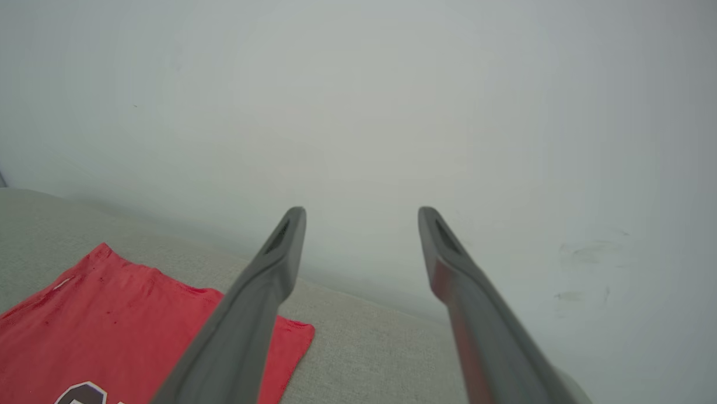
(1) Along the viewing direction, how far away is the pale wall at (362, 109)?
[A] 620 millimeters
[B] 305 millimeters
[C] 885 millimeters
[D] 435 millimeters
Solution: D
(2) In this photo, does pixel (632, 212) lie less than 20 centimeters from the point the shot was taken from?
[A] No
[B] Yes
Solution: A
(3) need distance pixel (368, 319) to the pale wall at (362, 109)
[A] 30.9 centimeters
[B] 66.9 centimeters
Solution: A
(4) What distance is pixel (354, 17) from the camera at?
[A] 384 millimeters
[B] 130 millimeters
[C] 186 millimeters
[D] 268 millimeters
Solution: A
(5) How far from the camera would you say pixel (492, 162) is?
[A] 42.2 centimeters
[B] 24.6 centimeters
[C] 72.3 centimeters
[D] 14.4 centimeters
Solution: A
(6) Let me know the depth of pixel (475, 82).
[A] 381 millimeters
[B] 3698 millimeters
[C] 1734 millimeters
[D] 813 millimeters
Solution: A
